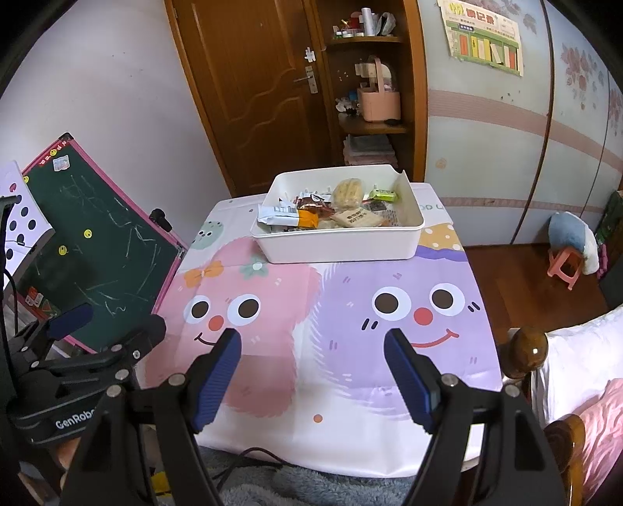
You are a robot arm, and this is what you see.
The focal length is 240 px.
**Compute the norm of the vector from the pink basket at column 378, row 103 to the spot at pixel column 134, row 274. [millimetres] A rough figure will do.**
1159 mm.

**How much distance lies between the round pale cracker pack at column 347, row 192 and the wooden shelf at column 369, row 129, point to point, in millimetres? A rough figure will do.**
609 mm.

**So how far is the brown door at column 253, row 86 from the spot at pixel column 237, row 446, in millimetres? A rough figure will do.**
1691 mm.

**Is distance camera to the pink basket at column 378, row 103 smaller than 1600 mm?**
Yes.

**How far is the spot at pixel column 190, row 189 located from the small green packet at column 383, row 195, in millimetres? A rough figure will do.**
1220 mm.

